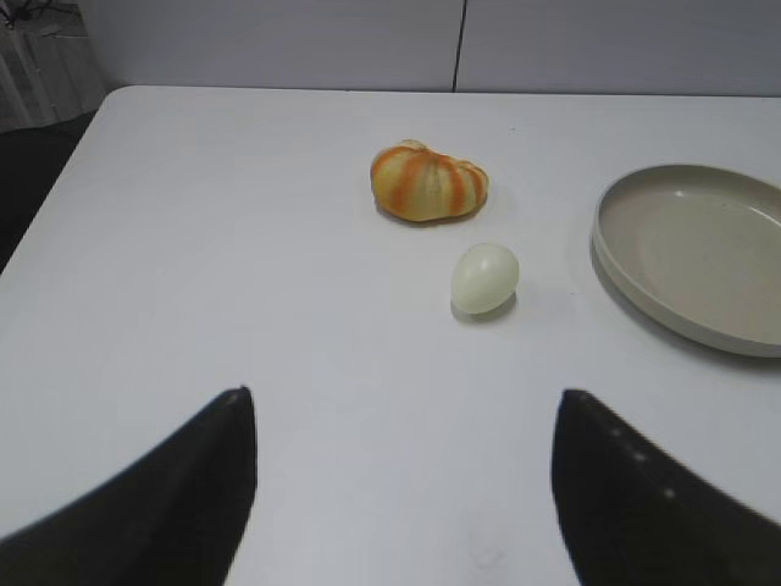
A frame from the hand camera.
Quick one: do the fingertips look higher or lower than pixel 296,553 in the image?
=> higher
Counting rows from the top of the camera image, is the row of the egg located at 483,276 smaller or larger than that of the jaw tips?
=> smaller
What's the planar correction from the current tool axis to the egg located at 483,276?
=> right: 62 millimeters, down: 81 millimeters
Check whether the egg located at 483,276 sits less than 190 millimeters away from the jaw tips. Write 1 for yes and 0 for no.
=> 0
